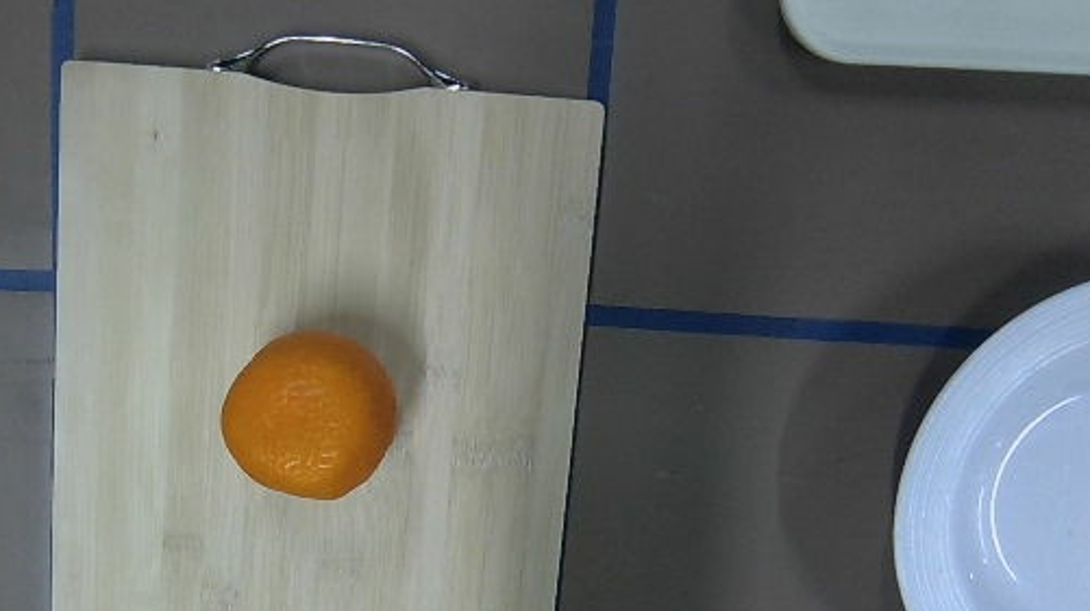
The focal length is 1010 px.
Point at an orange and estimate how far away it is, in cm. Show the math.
Location: (307, 418)
Edges: (264, 485), (358, 344)
Span in pixels = √((358 − 264)² + (485 − 344)²) = 169 px
Physical span ≈ 7.0 cm
Depth = focal length × physical span / span in pixels = 1010 × 7.0 / 169 = 41.8 cm
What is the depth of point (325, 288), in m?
0.459
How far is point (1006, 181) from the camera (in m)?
0.458
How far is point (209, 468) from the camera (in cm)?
47.3
